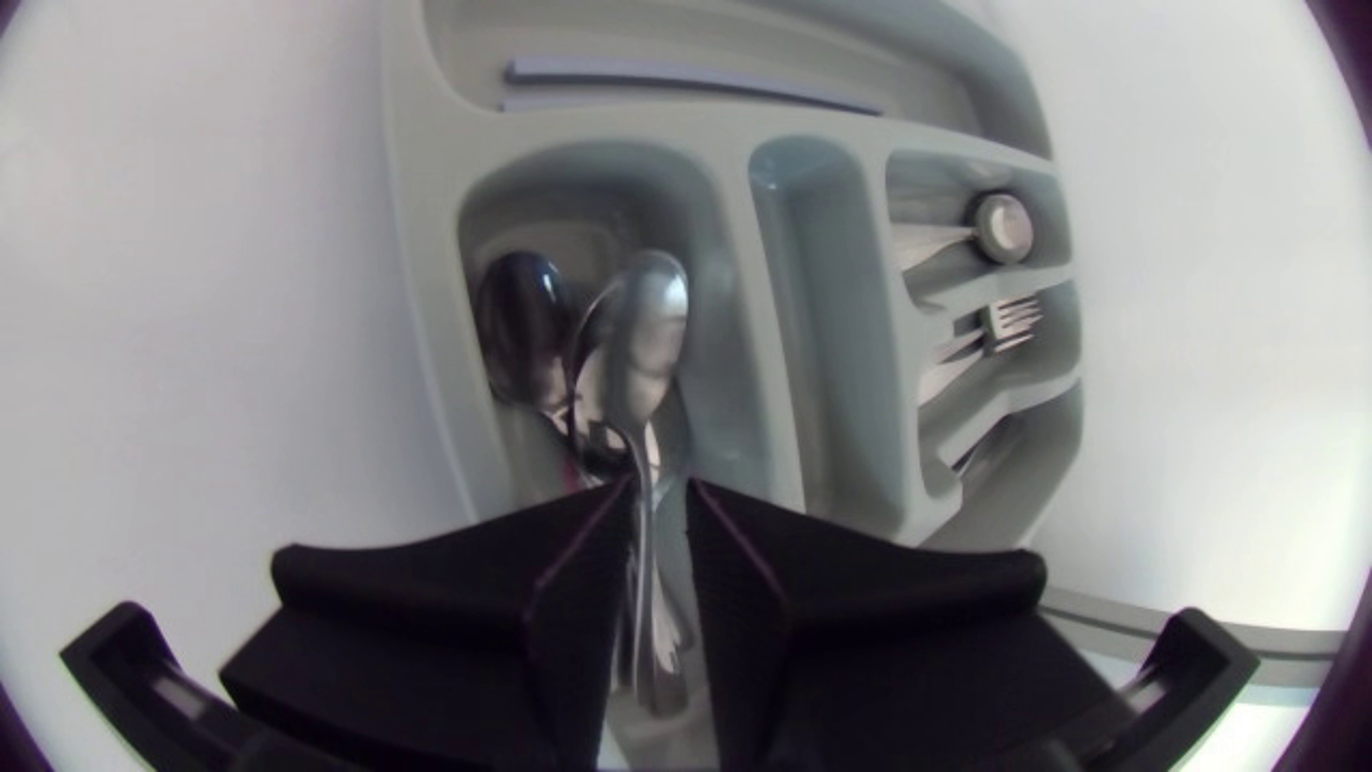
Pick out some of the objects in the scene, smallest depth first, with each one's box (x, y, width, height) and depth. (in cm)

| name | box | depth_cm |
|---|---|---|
| gray cutlery tray | [382, 0, 701, 549] | 15.1 |
| silver fork | [918, 294, 126, 111] | 24.1 |

